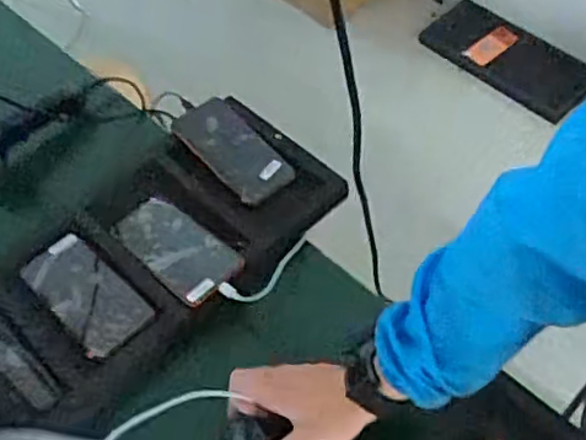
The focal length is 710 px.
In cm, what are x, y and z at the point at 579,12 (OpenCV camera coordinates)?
(71.2, -51.6, 168.0)

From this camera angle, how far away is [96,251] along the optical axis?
0.829 m

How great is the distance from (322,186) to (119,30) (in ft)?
5.445

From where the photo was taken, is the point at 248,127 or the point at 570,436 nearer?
the point at 570,436

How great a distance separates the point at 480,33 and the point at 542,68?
0.195m

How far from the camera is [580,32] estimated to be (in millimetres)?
1734

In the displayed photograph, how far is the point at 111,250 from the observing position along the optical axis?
828mm

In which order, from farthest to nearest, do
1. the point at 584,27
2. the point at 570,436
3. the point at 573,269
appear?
1. the point at 584,27
2. the point at 570,436
3. the point at 573,269

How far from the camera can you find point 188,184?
0.858 metres

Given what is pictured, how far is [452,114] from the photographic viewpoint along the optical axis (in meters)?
1.839

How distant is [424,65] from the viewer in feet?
5.921

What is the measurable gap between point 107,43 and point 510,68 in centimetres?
126.7

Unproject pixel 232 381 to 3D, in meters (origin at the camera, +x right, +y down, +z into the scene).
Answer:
(-0.054, 0.148, 0.662)

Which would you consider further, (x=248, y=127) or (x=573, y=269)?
(x=248, y=127)

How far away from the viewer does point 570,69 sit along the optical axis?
1782 millimetres

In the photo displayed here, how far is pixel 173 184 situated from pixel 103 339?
7.73 inches

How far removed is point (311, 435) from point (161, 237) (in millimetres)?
319

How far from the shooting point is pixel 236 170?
871 millimetres

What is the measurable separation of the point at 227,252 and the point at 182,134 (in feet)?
0.614

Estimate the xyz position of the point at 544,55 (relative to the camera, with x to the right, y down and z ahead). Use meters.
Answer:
(0.670, -0.437, 1.809)

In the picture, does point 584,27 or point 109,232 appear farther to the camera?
point 584,27

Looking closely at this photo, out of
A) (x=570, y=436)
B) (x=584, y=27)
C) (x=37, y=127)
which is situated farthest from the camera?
(x=584, y=27)

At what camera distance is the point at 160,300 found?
77.4 centimetres
